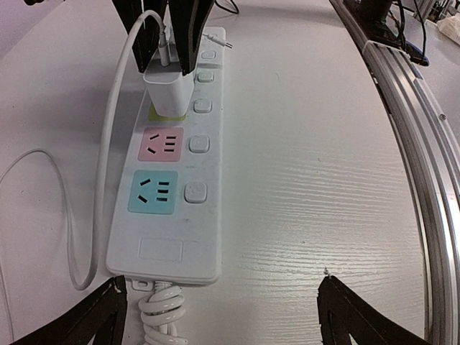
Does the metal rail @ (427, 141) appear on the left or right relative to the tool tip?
right
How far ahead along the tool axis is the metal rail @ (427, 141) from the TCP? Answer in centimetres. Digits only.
15.8
